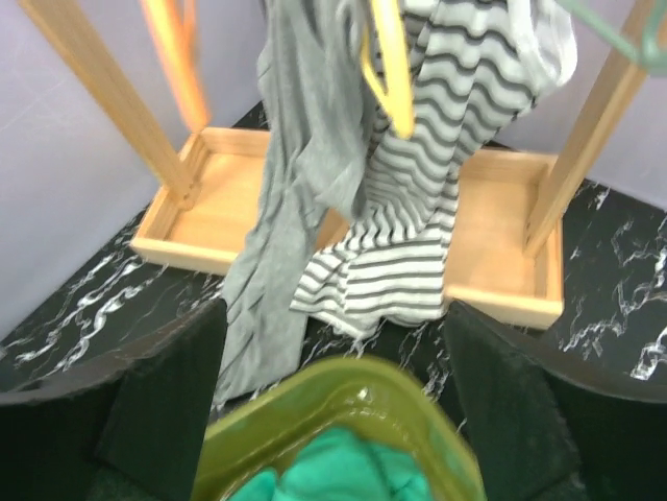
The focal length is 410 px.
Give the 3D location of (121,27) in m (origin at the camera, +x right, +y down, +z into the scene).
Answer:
(-0.289, -0.304, 0.539)

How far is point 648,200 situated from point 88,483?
27.65 inches

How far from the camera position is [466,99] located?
25.9 cm

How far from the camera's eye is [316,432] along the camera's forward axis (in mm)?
440

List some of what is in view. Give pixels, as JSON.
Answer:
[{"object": "yellow hanger", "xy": [388, 73]}]

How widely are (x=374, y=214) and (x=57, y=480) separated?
0.410m

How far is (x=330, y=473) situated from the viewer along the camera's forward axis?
37.8cm

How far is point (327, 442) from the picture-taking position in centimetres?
40.6

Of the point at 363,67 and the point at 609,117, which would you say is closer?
the point at 363,67

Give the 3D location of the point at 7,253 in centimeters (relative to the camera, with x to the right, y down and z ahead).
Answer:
(-45.8, -0.3, 56.0)

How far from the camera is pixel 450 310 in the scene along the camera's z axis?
14.5cm

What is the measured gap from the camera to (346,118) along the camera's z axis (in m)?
0.311

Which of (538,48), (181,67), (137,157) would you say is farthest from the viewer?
(137,157)

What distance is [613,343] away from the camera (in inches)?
19.00

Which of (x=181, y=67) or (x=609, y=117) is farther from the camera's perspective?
(x=609, y=117)

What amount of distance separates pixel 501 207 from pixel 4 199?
67.3cm

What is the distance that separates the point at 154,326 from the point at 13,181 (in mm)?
260

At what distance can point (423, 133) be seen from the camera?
30.6 cm
